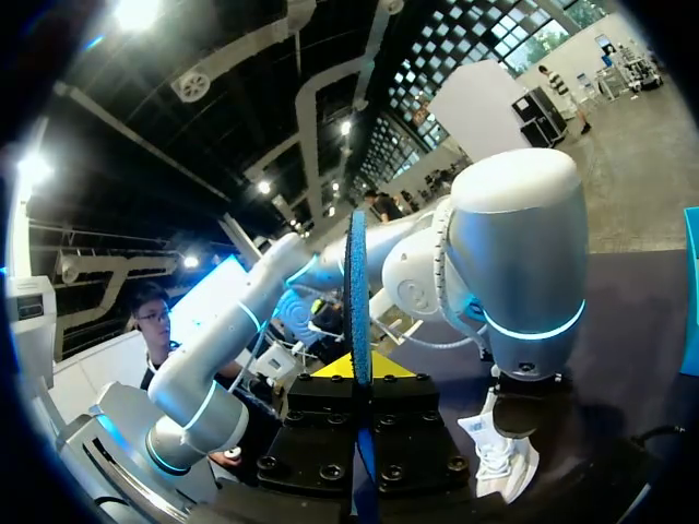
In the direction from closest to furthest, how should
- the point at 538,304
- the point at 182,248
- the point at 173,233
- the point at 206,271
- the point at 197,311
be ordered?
the point at 538,304 < the point at 197,311 < the point at 173,233 < the point at 182,248 < the point at 206,271

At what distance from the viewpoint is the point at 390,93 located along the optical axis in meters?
5.82

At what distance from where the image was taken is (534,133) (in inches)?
139.21

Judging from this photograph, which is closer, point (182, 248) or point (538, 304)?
point (538, 304)

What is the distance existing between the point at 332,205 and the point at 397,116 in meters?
3.90

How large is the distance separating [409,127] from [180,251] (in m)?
8.03

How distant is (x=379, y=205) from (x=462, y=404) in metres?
3.29

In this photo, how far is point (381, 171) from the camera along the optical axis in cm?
778.8

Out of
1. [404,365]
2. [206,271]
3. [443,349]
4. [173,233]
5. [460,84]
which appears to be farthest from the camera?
[206,271]

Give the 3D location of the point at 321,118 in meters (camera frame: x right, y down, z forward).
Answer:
(-1.245, -4.319, 5.527)

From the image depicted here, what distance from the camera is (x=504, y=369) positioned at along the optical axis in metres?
0.17

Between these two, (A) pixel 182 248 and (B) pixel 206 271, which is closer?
(A) pixel 182 248

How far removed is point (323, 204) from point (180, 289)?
18.371ft

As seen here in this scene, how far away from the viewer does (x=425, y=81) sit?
186.48 inches

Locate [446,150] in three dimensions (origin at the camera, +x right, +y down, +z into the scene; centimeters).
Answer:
(252.8, -368.7, 617.4)

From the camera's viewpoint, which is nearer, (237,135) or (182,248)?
(237,135)

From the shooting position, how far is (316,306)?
2876 mm

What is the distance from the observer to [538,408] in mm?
163

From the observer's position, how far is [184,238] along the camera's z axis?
4.99 meters

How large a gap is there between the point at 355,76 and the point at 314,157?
2926 mm

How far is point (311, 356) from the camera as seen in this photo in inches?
150.50

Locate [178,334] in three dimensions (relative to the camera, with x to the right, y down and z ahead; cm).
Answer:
(-150.1, 53.4, 134.5)

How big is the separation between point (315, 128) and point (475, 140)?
446.2cm
